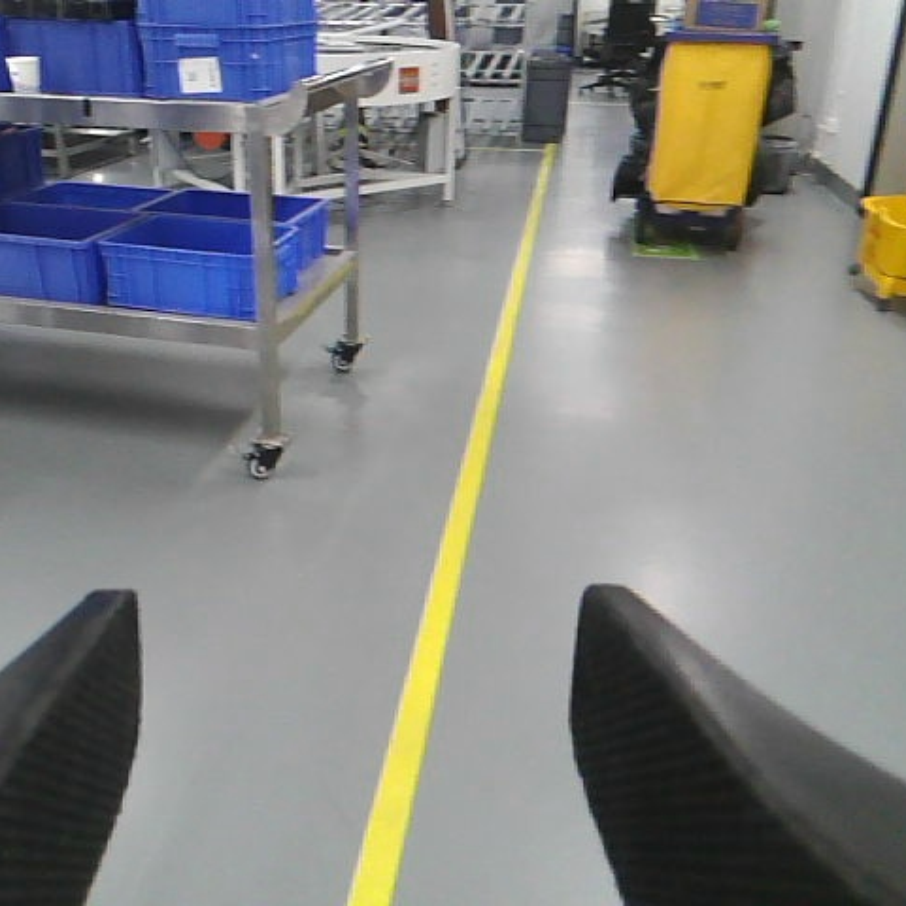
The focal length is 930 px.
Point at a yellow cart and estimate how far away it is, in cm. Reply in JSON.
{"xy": [712, 70], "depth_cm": 400.9}
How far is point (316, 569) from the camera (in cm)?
199.3
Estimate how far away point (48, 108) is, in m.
2.108
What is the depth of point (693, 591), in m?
1.946
